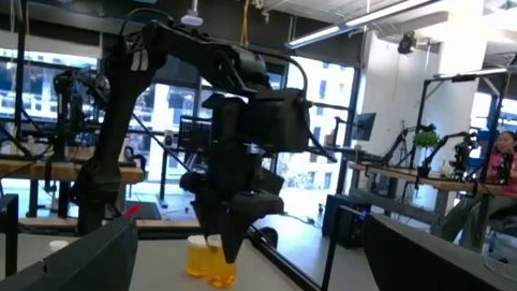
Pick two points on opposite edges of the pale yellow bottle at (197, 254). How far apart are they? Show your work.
True size: about 6.9 cm
Opposite edges: (196, 277), (199, 236)
Size in pixels = sqrt((199 - 196)^2 + (277 - 236)^2) = 41 px
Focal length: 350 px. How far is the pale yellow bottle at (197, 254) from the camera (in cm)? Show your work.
Depth = focal length * true size / size in pixels = 350 * 6.9 / 41 = 58.9 cm
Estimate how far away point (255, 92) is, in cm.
41.2
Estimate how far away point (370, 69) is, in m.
4.355
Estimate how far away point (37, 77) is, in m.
3.618
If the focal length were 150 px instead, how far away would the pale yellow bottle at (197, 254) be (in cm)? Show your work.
Depth = focal length * true size / size in pixels = 150 * 6.9 / 41 = 25.2 cm
